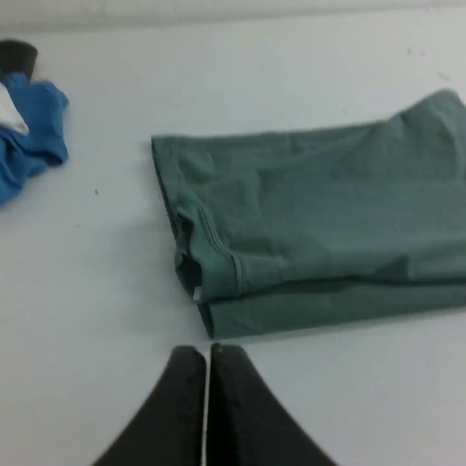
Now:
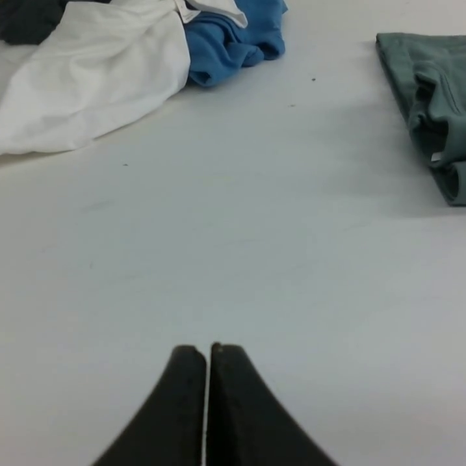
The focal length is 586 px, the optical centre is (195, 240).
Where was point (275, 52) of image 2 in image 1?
[59, 160]
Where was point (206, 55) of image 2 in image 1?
out of view
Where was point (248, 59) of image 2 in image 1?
[32, 173]
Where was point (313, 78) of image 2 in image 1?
[96, 190]
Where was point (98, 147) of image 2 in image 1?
out of view
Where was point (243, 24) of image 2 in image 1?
[24, 131]
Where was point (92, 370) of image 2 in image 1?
out of view
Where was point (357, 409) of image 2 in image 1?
out of view
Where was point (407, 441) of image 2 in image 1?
out of view
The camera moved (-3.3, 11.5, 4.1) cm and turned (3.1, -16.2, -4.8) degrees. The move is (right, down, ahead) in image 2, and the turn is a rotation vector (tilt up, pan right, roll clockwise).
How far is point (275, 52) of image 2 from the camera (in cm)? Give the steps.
In image 1: (59, 160)
Lens distortion: small
Corrected for the turn = (59, 160) rotated by (-3.1, 16.2, 4.8) degrees = (233, 190)
Parallax in y = 190 − 52 = 138 px
Pixels from centre = 190 − 240 = -50 px
Depth = (focal length × move down − pixels from centre × move ahead) ÷ parallax = (586 × 11.5 − (-50) × 4.1) ÷ 138 = (6739 − (-205)) ÷ 138 = 6944 ÷ 138 = 50.3 cm
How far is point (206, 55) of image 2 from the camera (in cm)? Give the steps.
In image 1: out of view, so can't triangulate
Estimated depth ≈ 47.1 cm
